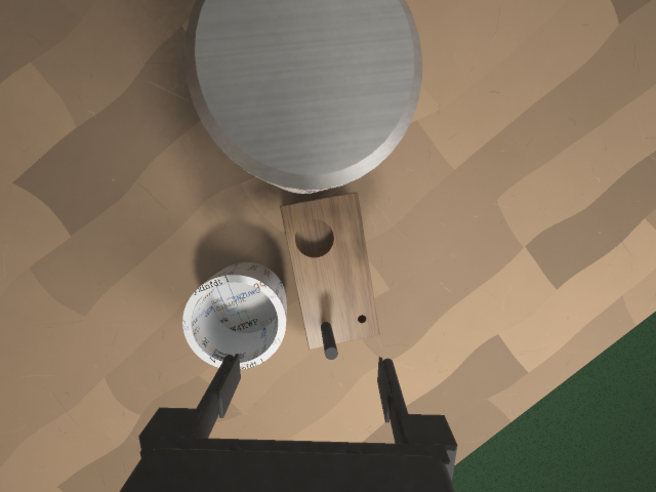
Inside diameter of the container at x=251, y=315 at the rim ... 4.9cm
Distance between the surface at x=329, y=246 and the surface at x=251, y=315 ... 7.4cm
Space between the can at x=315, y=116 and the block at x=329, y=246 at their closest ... 0.4cm
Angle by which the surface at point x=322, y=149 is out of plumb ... 90 degrees
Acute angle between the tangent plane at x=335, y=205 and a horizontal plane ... 0 degrees
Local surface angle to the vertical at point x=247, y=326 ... 90 degrees
